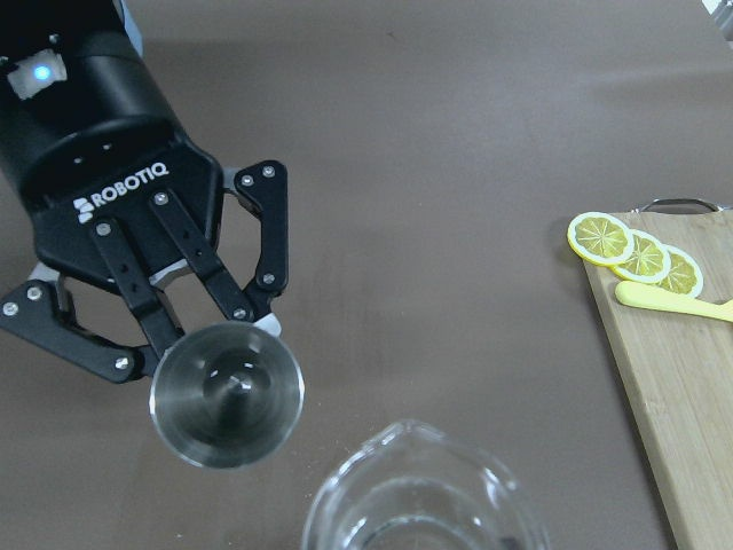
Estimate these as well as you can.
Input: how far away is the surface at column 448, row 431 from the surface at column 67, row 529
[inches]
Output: Around 10.7 in.
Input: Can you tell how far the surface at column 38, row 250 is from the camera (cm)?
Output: Around 21.7 cm.
